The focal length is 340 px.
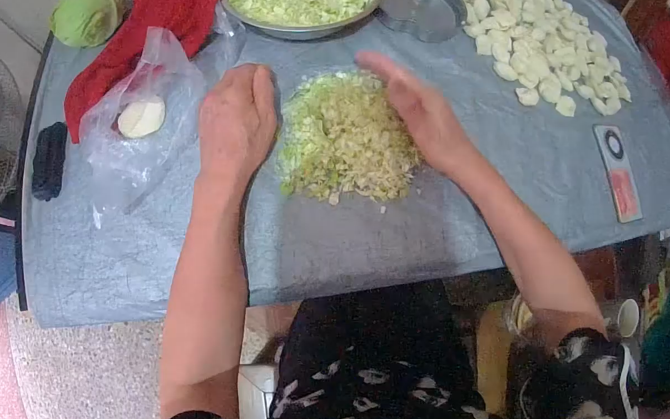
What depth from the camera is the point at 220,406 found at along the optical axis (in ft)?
0.887

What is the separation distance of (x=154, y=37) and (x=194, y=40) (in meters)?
0.144

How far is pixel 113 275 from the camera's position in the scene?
1.100ft

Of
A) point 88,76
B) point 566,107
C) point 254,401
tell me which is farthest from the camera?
point 254,401

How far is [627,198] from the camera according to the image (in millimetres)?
401

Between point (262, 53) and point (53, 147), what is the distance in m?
0.316

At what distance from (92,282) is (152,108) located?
22.6 centimetres

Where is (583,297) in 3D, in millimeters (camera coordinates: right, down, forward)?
(275, 86, 294)

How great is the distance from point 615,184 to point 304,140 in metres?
0.472

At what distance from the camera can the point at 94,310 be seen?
1.080ft

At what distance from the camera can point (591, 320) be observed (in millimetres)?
288

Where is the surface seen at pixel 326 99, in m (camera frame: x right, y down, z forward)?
(-0.008, -0.121, 0.361)

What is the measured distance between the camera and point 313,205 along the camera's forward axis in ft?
1.215

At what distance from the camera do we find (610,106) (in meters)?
0.435

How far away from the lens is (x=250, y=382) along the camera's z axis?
605mm

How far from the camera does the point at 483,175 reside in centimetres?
32.3

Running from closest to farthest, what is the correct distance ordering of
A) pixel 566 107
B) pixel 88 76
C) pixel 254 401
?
1. pixel 88 76
2. pixel 566 107
3. pixel 254 401

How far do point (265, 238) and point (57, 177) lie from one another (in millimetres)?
306

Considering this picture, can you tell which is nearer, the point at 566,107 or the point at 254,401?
the point at 566,107

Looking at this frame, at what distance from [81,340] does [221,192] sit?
1.171m

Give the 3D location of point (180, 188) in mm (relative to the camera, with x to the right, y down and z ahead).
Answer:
(-174, -27, 359)
